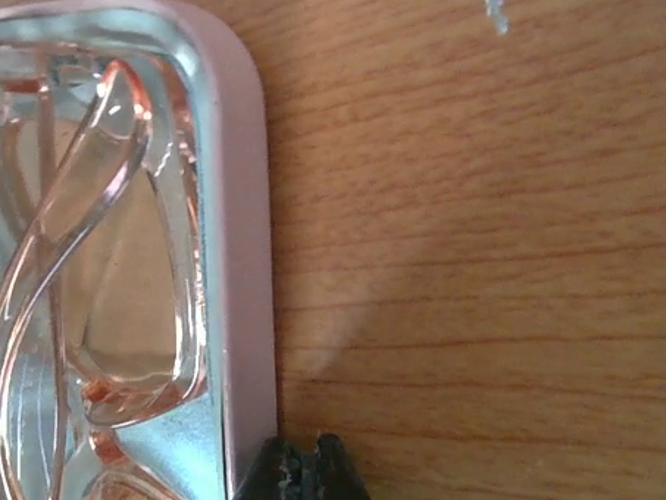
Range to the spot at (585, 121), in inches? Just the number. 2.6
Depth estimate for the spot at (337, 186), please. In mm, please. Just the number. 83
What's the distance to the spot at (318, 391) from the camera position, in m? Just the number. 0.093
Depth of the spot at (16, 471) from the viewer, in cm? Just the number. 13.1
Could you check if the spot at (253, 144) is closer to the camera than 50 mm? No
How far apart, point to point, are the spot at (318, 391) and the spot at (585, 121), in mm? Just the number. 55
